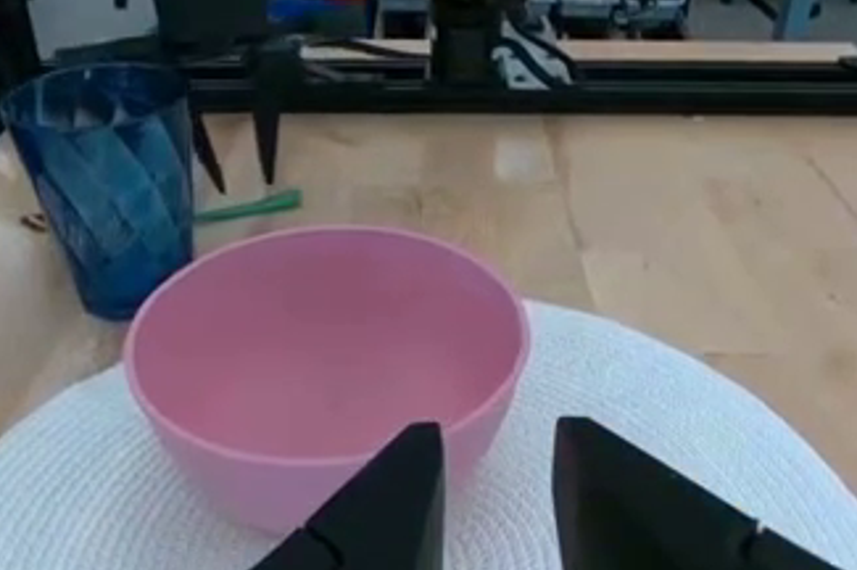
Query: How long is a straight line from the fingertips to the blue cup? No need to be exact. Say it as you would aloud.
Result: thirty-six centimetres
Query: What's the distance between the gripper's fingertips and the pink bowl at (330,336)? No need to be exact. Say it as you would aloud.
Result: twenty-nine centimetres
